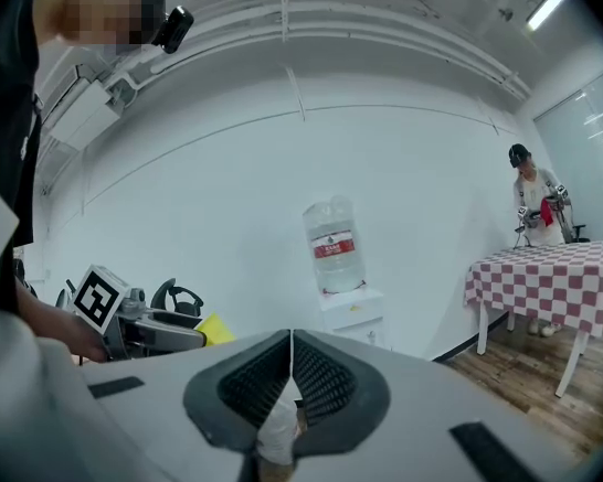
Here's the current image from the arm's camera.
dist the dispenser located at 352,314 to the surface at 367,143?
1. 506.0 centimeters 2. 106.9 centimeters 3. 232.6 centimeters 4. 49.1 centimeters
2
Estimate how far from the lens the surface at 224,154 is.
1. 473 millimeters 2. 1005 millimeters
2
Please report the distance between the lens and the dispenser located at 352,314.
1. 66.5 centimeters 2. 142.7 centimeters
1
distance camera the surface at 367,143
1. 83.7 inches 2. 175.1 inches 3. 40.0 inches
3
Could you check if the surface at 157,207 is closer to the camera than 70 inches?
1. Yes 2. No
1
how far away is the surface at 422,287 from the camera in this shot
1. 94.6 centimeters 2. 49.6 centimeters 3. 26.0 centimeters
1
